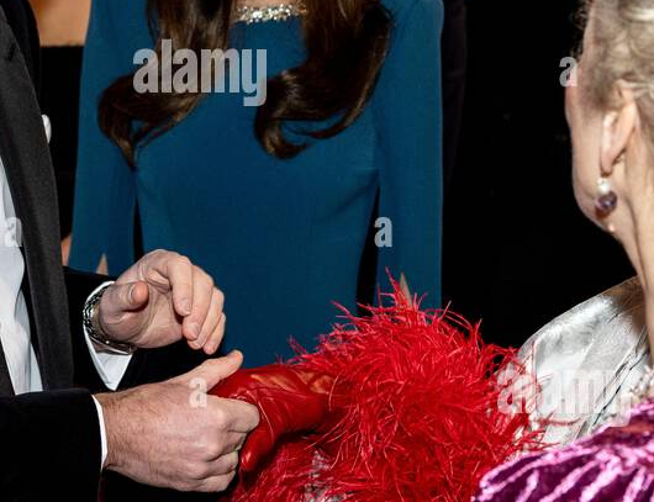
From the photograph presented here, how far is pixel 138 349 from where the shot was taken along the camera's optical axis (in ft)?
6.07

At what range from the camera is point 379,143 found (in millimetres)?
2328

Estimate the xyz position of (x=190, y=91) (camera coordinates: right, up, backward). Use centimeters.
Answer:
(-21, 25, -232)

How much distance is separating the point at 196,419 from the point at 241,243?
2.74 ft

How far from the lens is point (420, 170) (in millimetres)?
2324

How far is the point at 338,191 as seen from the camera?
2287 mm

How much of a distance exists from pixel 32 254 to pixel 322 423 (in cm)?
37

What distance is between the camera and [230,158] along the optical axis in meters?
2.29

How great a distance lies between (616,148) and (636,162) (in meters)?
0.02

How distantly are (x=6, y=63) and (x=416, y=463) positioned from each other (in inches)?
26.7

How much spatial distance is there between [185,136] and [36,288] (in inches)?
27.4

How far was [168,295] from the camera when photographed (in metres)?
1.78

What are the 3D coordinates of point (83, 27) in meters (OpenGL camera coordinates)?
(-0.54, 0.49, -3.27)

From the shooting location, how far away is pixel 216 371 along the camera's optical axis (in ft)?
5.15

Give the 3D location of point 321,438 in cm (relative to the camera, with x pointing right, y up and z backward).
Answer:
(-1, -19, -155)

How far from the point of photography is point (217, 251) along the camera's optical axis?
2.30 metres

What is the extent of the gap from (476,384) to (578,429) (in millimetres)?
117

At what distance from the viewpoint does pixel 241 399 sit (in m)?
1.49
